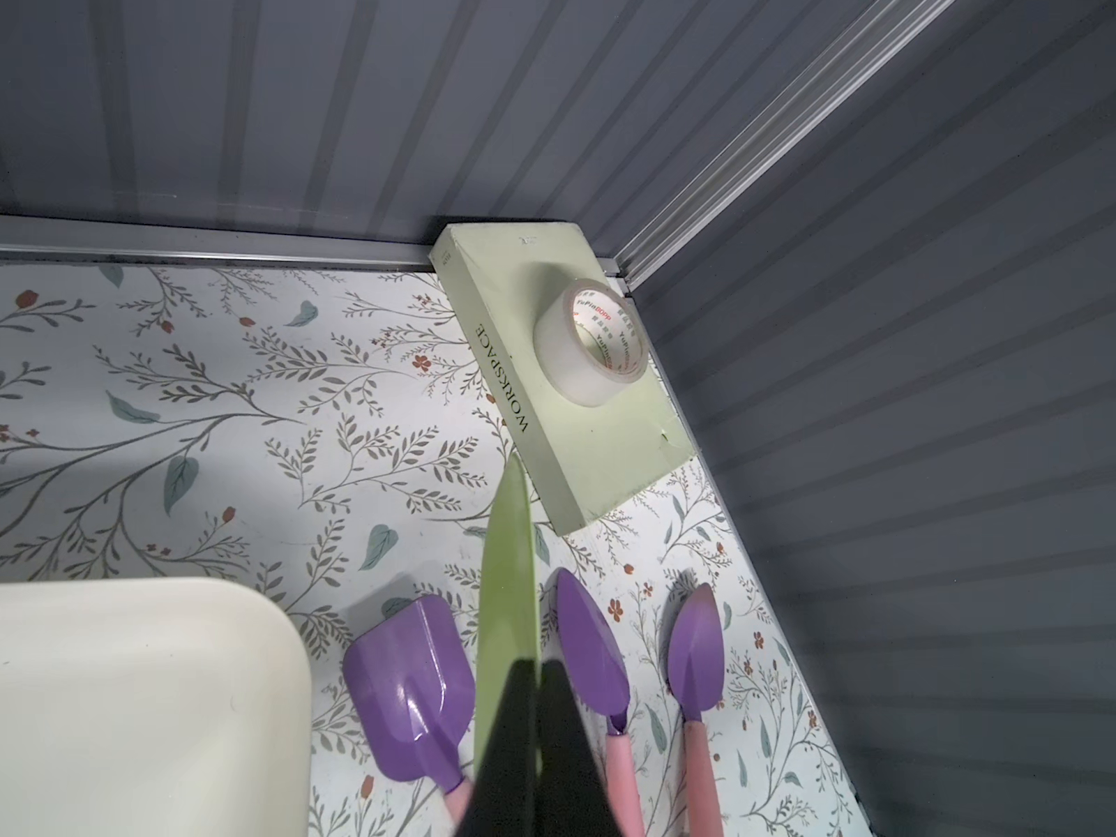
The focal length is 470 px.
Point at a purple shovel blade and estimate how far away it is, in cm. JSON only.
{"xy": [407, 669], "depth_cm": 27.7}
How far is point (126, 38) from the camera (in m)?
0.233
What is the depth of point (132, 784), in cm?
21.4
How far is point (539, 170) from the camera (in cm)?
43.4
